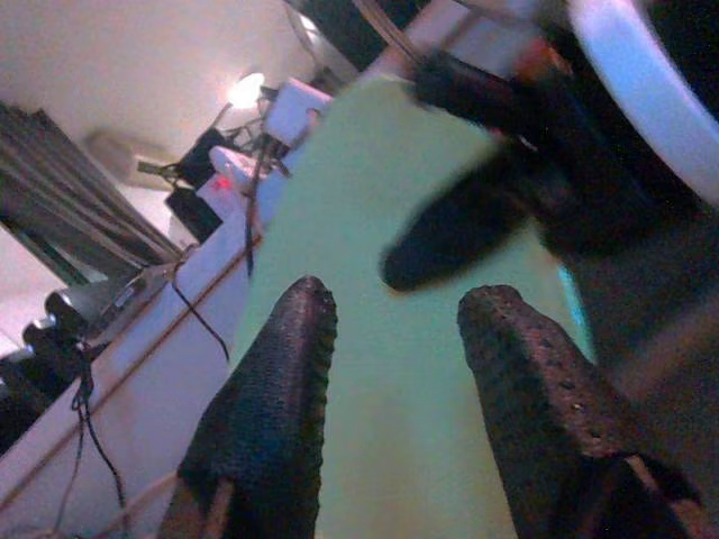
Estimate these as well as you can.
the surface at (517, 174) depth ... 15cm
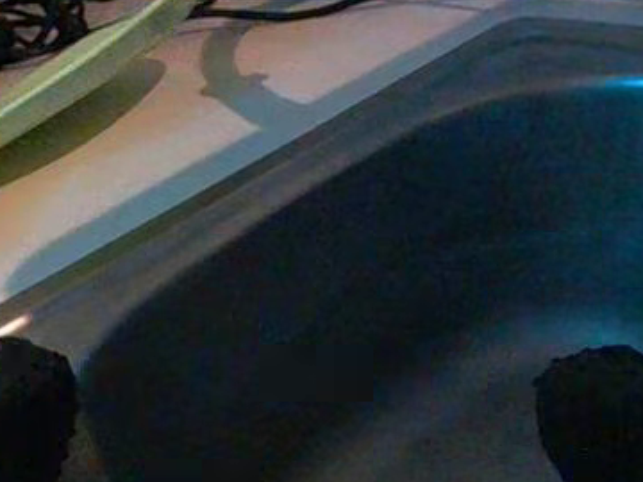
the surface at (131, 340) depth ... 28cm
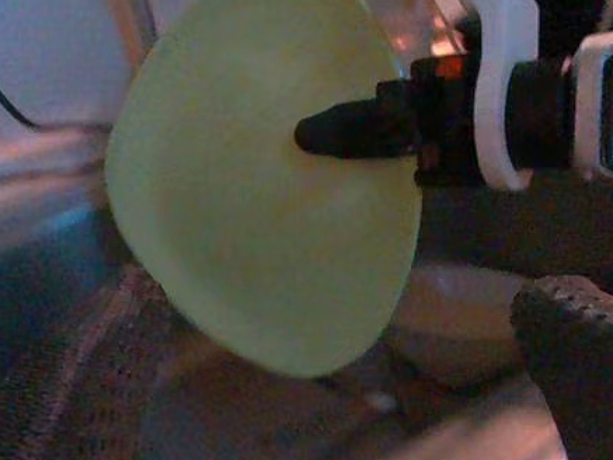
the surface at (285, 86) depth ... 31cm
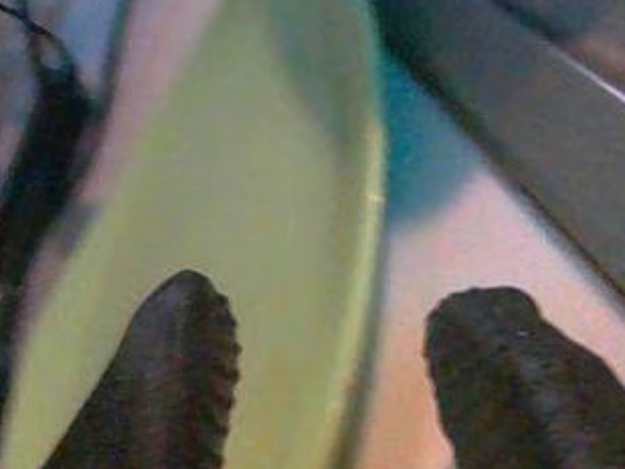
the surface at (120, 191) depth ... 32cm
